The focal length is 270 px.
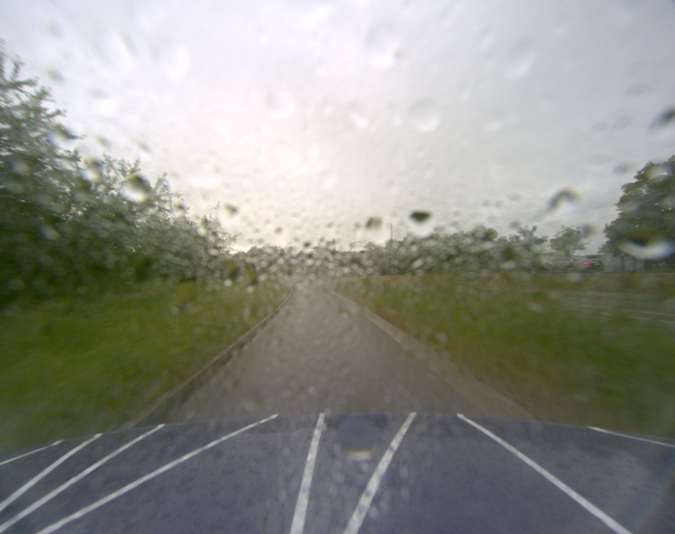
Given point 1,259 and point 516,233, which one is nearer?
point 1,259

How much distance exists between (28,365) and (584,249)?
41178mm

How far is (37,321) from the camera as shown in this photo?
4387 mm

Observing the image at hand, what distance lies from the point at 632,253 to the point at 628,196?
5.63 metres

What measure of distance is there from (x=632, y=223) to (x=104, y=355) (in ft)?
126

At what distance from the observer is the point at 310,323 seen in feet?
31.2

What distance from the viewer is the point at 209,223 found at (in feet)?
77.7

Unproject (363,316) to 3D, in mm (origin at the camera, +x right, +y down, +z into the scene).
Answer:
(987, 1934, 10532)

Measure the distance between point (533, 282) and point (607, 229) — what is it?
19.0m

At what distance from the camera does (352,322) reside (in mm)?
9377

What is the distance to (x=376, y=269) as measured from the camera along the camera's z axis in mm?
65613

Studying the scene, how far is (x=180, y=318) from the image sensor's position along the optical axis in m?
6.57

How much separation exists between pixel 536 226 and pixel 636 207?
265 inches

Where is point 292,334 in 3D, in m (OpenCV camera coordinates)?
(-1.33, 1.98, 7.72)

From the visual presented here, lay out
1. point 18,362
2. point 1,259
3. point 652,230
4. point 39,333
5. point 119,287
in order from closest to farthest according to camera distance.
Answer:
point 18,362 → point 39,333 → point 1,259 → point 119,287 → point 652,230

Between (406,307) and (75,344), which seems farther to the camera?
(406,307)

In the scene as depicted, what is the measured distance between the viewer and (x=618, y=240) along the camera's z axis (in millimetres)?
27501

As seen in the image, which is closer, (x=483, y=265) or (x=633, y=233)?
(x=633, y=233)

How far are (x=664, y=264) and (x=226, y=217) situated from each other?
41736 millimetres

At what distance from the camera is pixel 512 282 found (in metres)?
21.9

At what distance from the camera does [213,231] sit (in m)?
24.7

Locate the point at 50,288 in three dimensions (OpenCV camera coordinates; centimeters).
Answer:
(-1106, 82, 972)

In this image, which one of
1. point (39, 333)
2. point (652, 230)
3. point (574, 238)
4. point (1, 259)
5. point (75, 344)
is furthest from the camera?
point (574, 238)
